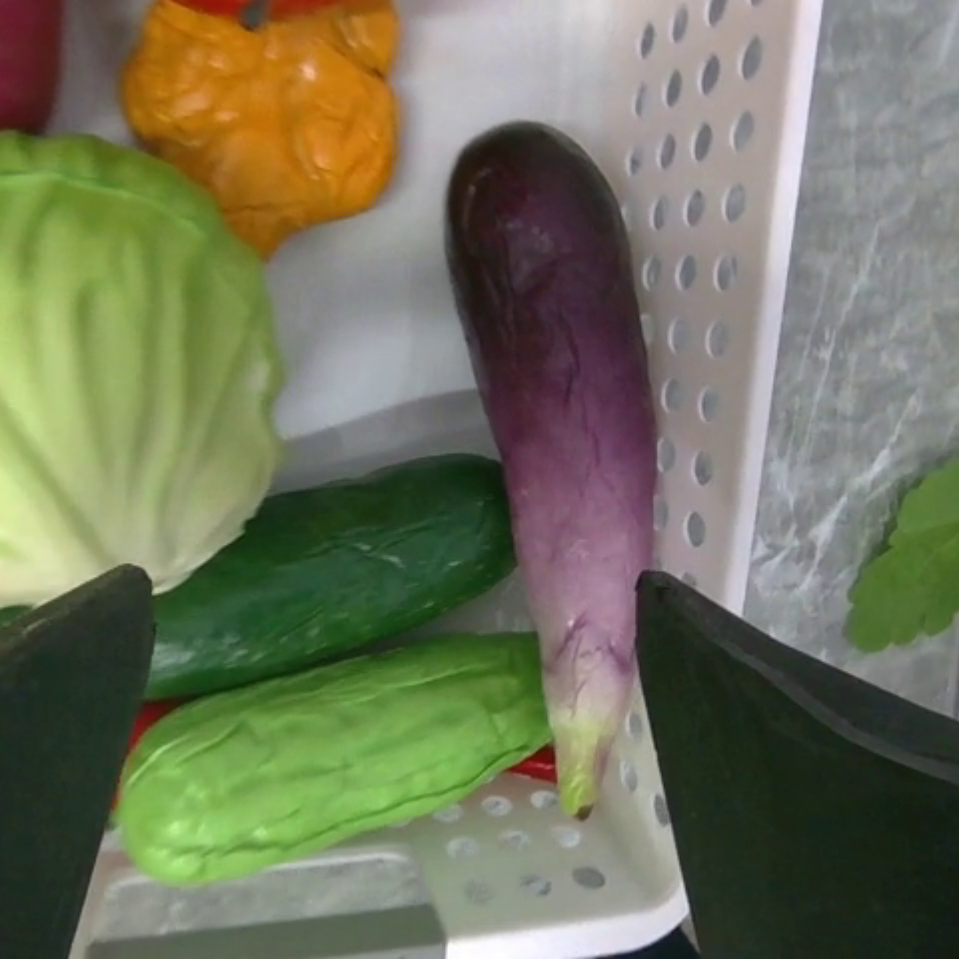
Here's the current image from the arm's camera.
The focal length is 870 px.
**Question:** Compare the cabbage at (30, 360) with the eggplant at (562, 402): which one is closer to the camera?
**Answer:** The cabbage.

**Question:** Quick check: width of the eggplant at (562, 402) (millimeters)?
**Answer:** 36mm.

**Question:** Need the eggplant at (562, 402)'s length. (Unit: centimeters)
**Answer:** 14.2cm.

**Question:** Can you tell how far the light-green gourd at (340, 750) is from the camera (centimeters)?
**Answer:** 20.2cm.

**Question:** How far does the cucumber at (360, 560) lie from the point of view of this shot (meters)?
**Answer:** 0.215m.

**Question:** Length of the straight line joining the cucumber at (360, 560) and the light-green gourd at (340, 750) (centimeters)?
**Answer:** 4.5cm.

